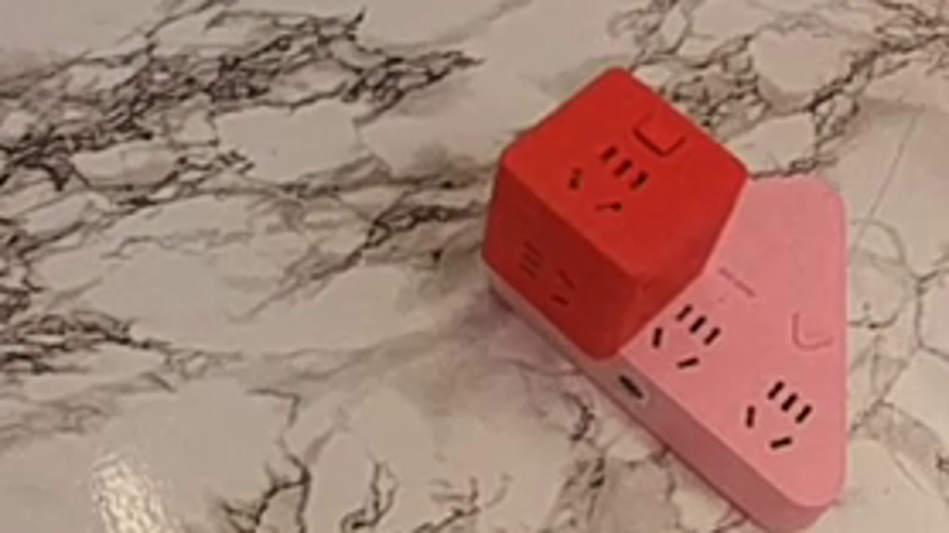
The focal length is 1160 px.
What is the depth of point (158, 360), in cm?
37.0
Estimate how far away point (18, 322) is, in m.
0.364
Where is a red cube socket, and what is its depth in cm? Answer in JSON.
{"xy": [612, 203], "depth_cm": 34.7}
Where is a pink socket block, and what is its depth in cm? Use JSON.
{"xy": [735, 374], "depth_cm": 38.3}
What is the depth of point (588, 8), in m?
0.558
